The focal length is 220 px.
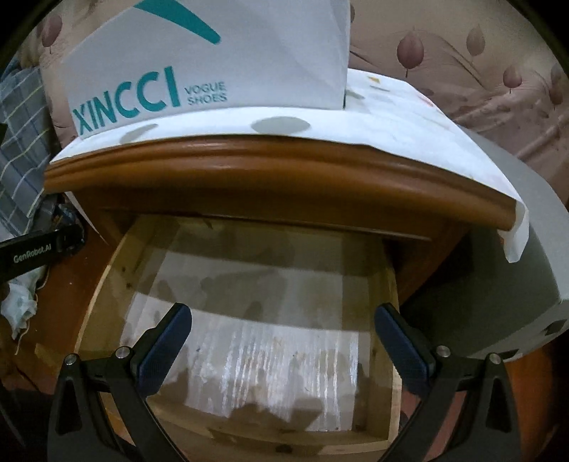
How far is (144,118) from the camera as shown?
14.1cm

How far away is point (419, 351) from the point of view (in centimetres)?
6.3

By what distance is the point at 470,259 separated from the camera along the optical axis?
0.740 ft

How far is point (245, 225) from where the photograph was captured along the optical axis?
356 millimetres

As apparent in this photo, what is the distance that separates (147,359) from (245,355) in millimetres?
198

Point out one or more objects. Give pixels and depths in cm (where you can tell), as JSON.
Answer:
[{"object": "spotted white cloth", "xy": [391, 107], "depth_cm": 15.8}, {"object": "white shoe box", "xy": [213, 53]}]

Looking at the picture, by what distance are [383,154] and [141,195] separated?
196 millimetres

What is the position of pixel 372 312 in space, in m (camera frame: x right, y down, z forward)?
(0.113, 0.090, 0.253)

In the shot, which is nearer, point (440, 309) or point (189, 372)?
point (189, 372)

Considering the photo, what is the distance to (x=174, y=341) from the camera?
0.084 meters

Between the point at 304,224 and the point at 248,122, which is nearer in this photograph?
the point at 248,122

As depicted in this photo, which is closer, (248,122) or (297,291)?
(248,122)

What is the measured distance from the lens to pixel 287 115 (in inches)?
4.60

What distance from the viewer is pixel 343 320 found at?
0.856ft

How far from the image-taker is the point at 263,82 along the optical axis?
0.119 m

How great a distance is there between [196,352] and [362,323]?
0.701 feet

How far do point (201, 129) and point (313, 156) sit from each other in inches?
2.55

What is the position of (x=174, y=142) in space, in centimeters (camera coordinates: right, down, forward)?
(-6.3, -5.7, 10.5)
